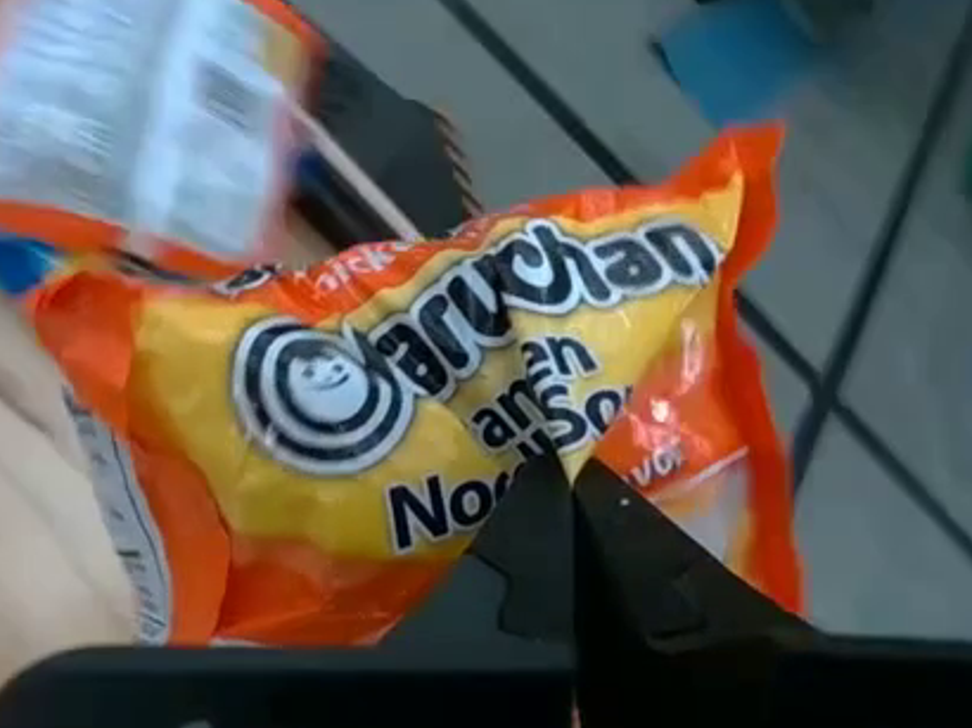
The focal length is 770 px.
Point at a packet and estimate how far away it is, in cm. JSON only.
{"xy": [316, 411], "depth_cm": 10.0}
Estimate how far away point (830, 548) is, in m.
1.475
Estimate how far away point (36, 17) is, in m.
0.283
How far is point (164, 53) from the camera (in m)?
0.294
